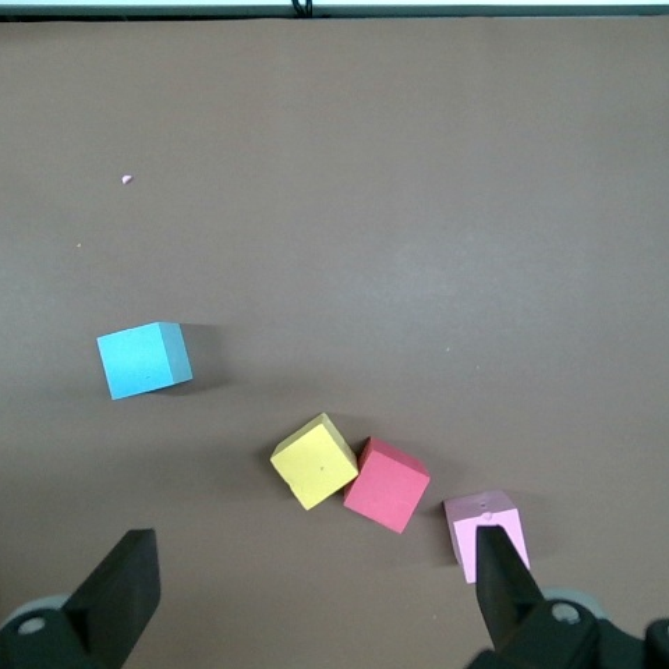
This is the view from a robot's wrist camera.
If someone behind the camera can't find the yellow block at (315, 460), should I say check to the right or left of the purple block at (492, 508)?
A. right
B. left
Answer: B. left
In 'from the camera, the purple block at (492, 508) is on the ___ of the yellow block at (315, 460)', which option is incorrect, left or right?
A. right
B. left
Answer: B. left
